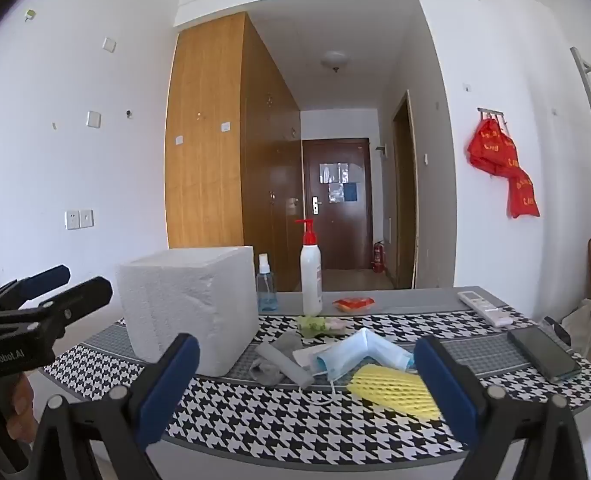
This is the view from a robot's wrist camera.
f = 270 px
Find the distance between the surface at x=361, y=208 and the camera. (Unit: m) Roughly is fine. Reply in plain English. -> Around 3.9 meters.
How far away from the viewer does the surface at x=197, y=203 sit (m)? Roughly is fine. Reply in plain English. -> About 1.6 meters from the camera.
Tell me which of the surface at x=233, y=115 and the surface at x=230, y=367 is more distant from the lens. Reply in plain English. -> The surface at x=233, y=115 is the more distant one.
